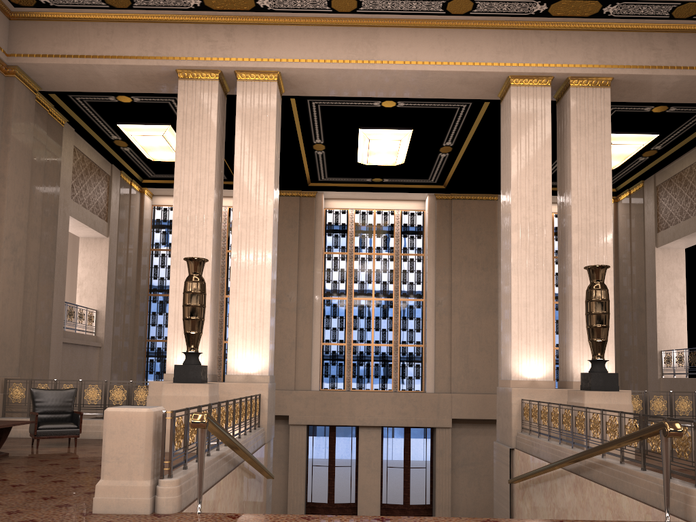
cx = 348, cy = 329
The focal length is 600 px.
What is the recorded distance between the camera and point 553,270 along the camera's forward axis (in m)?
17.6

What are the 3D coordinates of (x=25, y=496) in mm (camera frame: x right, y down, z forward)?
(-2801, 1448, 5201)

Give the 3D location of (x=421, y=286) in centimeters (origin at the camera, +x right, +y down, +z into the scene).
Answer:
(214, -127, 1756)

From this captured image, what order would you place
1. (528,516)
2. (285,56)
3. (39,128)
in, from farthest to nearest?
(39,128), (285,56), (528,516)

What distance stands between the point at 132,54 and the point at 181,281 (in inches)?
157

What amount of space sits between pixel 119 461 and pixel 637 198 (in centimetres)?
1541

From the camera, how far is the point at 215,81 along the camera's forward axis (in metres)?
10.4

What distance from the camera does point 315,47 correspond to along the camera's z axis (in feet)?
33.7

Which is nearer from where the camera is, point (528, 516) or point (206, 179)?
point (528, 516)

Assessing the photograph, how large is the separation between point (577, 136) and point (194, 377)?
756 centimetres

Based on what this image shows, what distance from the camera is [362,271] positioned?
17584 millimetres

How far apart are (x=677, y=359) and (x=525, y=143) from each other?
7.18m

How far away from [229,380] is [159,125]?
643 cm

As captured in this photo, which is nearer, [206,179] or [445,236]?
[206,179]

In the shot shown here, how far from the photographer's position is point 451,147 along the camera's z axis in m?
14.0

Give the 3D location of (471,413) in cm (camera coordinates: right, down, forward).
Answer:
(335, 228, 1627)

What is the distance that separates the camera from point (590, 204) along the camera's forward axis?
403 inches

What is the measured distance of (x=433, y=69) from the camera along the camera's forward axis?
1025cm

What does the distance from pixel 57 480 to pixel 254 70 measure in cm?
752

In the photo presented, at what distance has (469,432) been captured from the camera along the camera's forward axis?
1688 centimetres

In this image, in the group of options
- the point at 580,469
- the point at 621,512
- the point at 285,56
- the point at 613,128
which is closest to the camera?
the point at 621,512

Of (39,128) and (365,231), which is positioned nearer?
(39,128)

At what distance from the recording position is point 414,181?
16.5m
